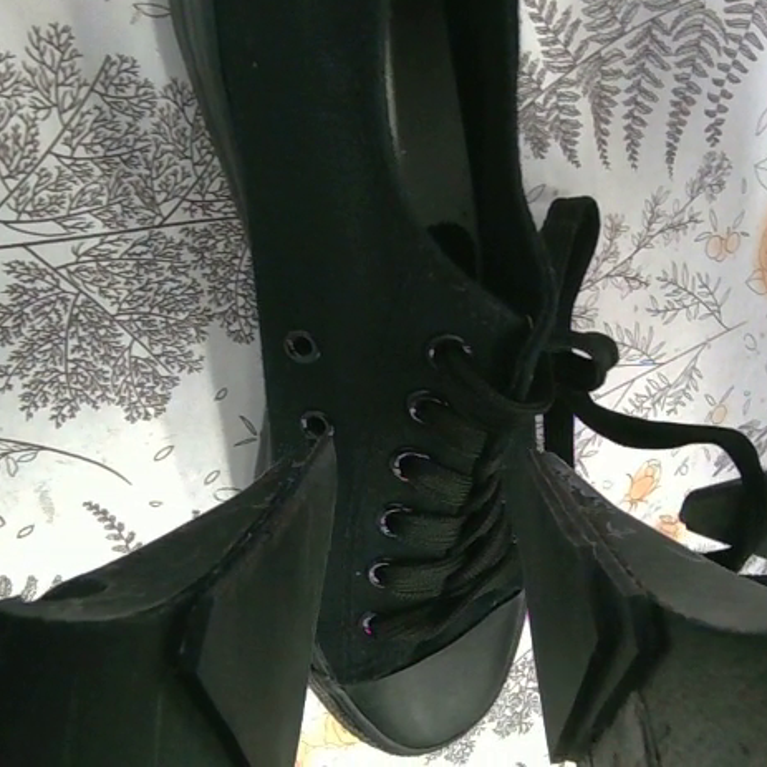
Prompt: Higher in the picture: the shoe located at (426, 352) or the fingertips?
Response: The shoe located at (426, 352).

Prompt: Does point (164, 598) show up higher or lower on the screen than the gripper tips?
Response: Lower.

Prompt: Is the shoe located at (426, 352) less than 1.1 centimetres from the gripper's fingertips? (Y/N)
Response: N.

